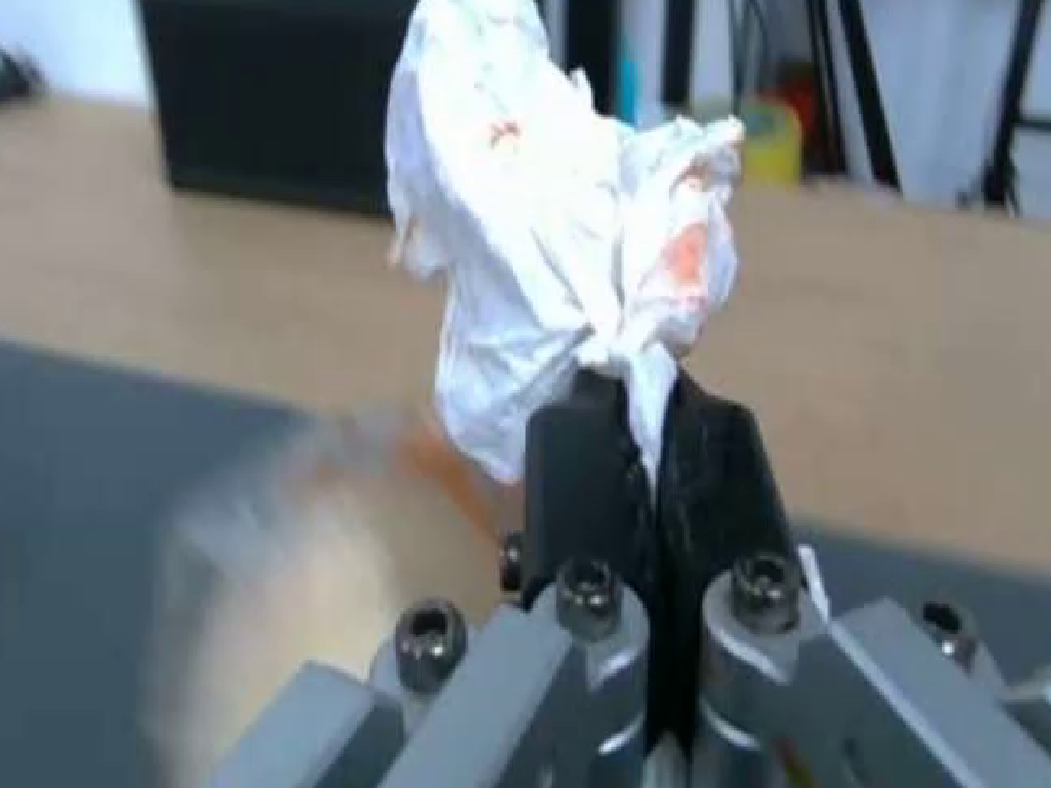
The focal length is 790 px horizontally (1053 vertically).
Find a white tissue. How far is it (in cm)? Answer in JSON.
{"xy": [577, 229], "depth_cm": 12.8}
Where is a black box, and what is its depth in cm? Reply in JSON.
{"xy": [273, 34], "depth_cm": 41.5}
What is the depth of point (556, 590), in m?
0.091
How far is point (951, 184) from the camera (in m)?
2.488
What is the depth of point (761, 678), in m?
0.085
